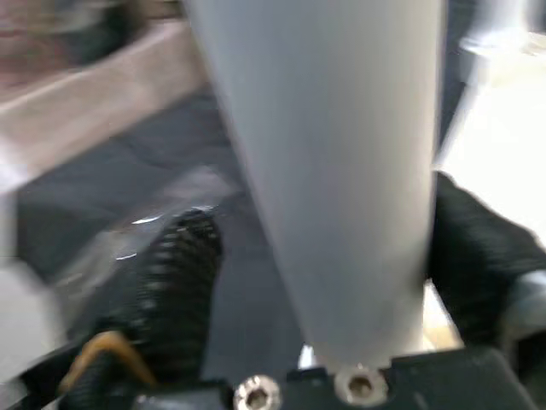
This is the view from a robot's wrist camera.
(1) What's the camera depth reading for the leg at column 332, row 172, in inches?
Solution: roughly 2.4 inches
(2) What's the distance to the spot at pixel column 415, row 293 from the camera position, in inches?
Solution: roughly 3.2 inches
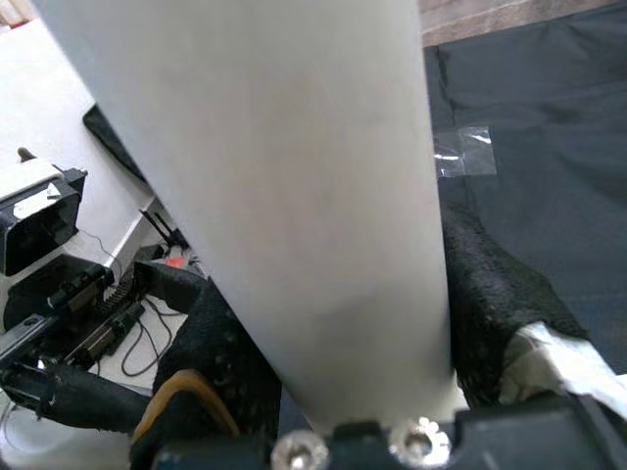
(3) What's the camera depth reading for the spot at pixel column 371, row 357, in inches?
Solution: roughly 2.4 inches
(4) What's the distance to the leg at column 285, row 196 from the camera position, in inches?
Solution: roughly 2.1 inches
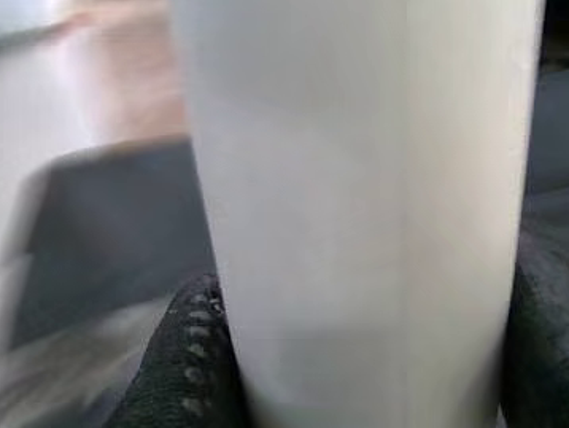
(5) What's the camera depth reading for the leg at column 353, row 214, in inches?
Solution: roughly 2.2 inches
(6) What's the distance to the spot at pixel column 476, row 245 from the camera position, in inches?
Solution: roughly 2.4 inches
